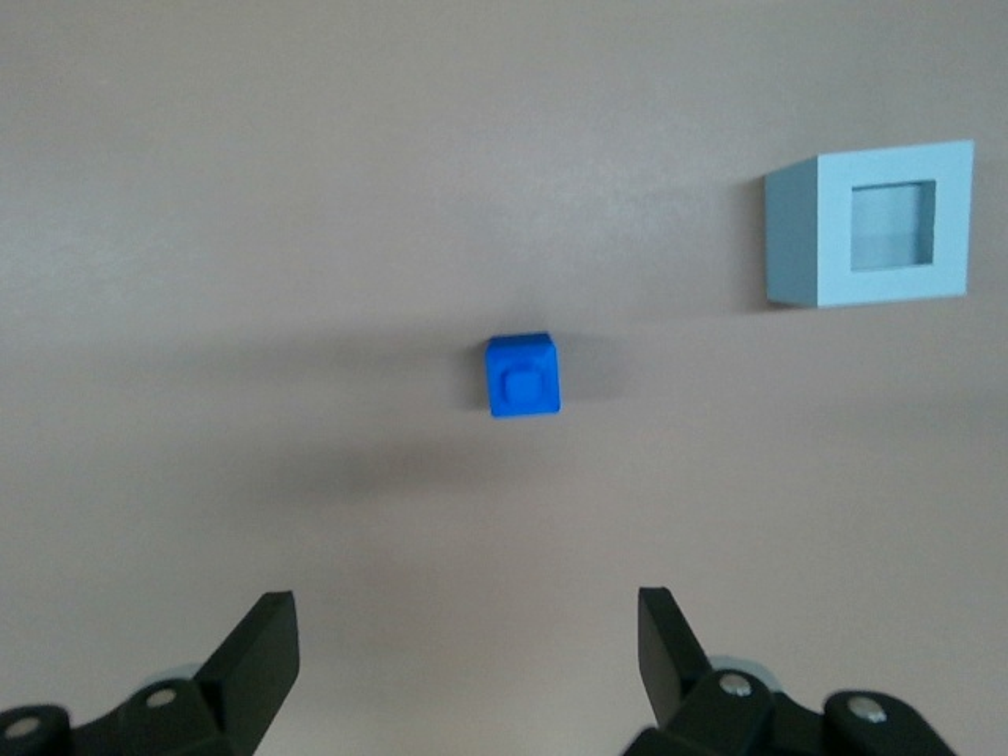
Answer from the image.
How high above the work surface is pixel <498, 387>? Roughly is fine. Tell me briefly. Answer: It's 7cm up.
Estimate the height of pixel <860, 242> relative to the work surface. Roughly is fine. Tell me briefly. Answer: Its height is 7cm.
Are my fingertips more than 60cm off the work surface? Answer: no
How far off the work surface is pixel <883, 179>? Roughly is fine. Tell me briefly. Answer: Its height is 8cm.
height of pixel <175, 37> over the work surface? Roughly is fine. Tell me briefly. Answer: It's 0cm up.
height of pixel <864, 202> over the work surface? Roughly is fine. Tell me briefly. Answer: It's 7cm up.
